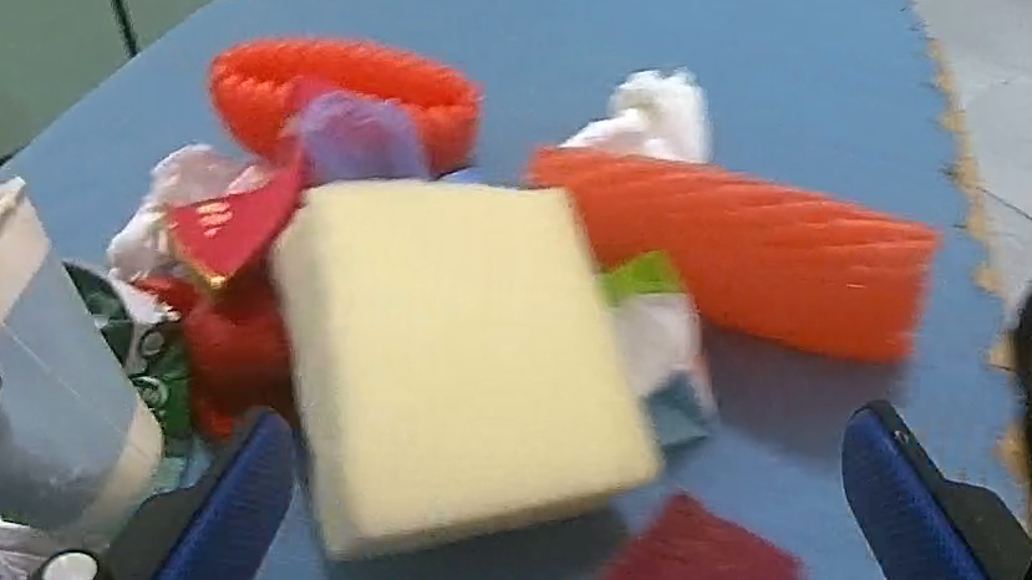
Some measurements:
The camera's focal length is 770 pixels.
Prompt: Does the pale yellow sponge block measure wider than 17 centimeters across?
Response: no

